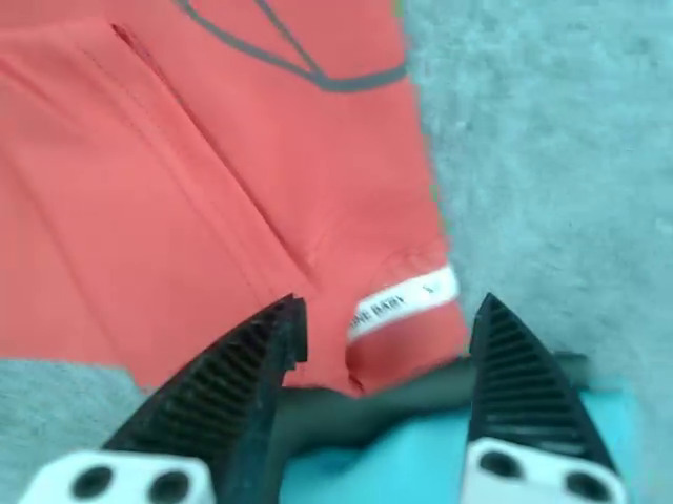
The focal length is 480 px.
A ruler laid along the white label at (405, 301) would read about 4.3 centimeters.
In reality, the white label at (405, 301) is 1.3 centimeters wide.
In this image, the depth of the white label at (405, 301) is roughly 18.0 centimeters.
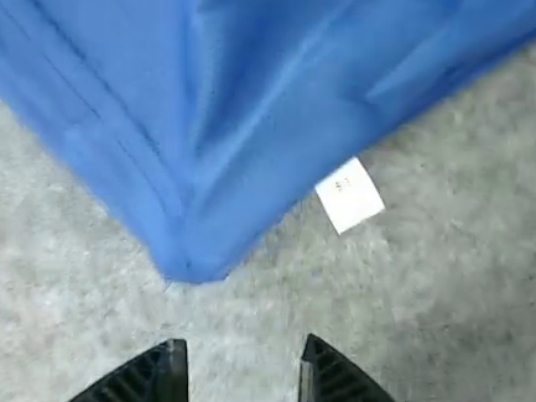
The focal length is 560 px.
In reality, the small white care label at (348, 197) is 1.7 centimeters wide.
In this image, the depth of the small white care label at (348, 197) is roughly 18.2 centimeters.
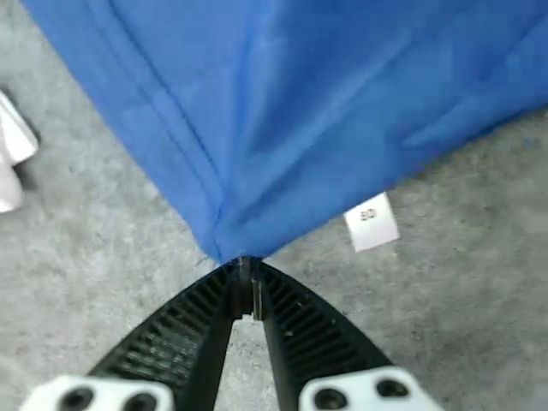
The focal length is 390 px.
In reality, the small white label at (372, 222) is 1.7 centimeters wide.
In this image, the depth of the small white label at (372, 222) is roughly 14.5 centimeters.
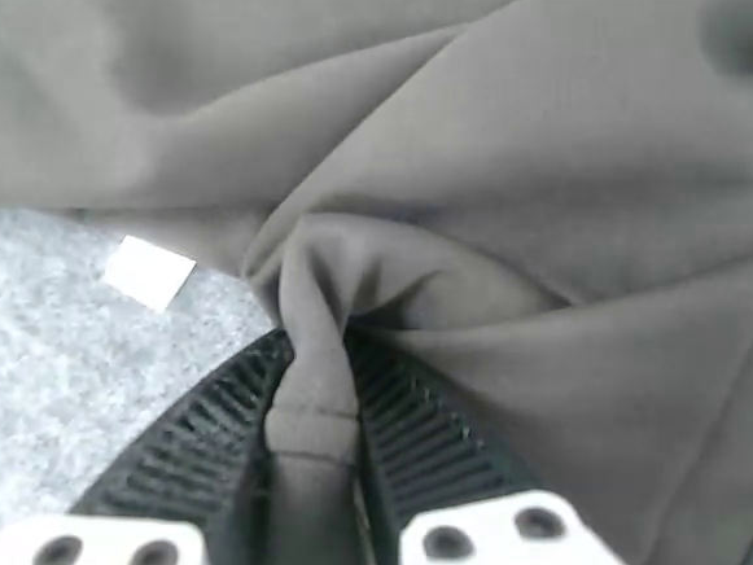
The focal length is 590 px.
In reality, the white tag at (149, 272) is 1.5 centimeters wide.
In this image, the depth of the white tag at (149, 272) is roughly 12.3 centimeters.
